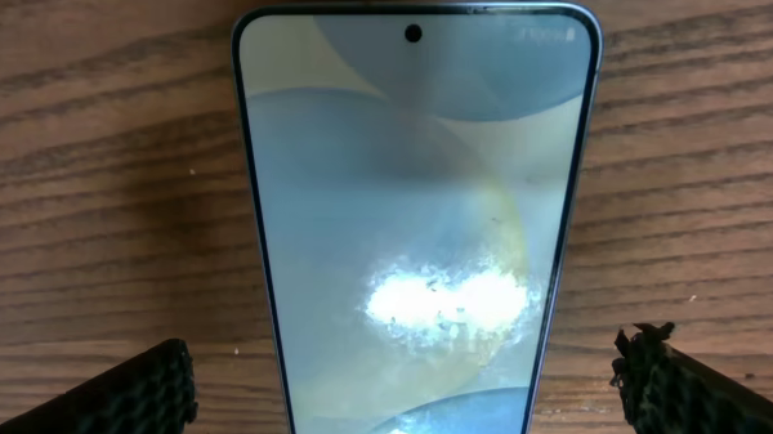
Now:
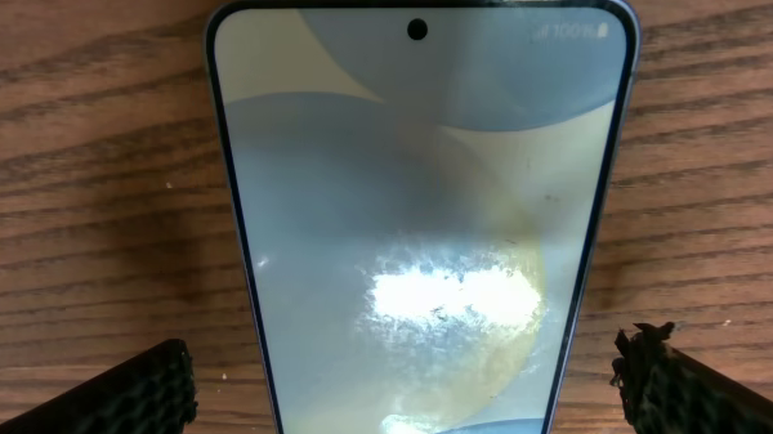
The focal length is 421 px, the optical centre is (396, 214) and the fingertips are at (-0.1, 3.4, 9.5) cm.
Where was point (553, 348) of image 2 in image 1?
[535, 320]
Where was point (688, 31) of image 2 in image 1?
[646, 36]
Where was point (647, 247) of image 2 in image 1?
[618, 228]
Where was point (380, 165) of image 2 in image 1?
[381, 152]
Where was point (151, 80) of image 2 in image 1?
[180, 77]
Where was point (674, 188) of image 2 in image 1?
[640, 174]
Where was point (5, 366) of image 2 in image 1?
[35, 341]
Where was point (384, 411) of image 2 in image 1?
[382, 382]
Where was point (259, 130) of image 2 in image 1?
[278, 122]
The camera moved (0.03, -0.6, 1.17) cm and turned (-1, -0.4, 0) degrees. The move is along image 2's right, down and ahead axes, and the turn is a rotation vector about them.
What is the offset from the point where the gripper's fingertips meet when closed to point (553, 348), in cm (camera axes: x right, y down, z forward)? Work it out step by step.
Match in image 1: (535, 320)
Lens distortion: small
Corrected for the turn = (535, 320) rotated by (1, 0.4, 0) degrees = (538, 312)
Disparity in y = 312 - 348 = -36 px
Pixels from centre = 312 - 214 = 98 px
Depth = (focal length · move down - pixels from centre · move ahead) / disparity = (421 · (-0.6) - 98 · 1.17) / (-36) = (-252.6 - 114.66) / (-36) = -367.26 / (-36) = 10.2 cm
Right of the camera = (x - centre x) · depth / focal length = (553 - 396) · 10.2 / 421 = 3.8 cm
Down from the camera = (y - centre y) · depth / focal length = (348 - 214) · 10.2 / 421 = 3.2 cm
Offset = (right, down, depth) - fingertips = (3.8, 3.2, 10.2) - (-0.1, 3.4, 9.5) = (3.9, -0.2, 0.7) cm
Between the fingers? maybe
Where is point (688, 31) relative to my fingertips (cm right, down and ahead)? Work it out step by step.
Match in image 1: (646, 36)
Lens distortion: small
Corrected for the turn = (646, 36) rotated by (1, 0.4, 0) degrees = (652, 27)
Disparity in x = 652 - 688 = -36 px
Pixels from centre = 652 - 396 = 256 px
Depth = (focal length · move right - pixels from centre · move ahead) / disparity = (421 · 0.03 - 256 · 1.17) / (-36) = (12.63 - 299.52) / (-36) = -286.89 / (-36) = 8.0 cm
Right of the camera = (x - centre x) · depth / focal length = (688 - 396) · 8.0 / 421 = 5.5 cm
Down from the camera = (y - centre y) · depth / focal length = (31 - 214) · 8.0 / 421 = -3.5 cm
Offset = (right, down, depth) - fingertips = (5.5, -3.5, 8.0) - (-0.1, 3.4, 9.5) = (5.6, -6.9, -1.5) cm
Between the fingers? no
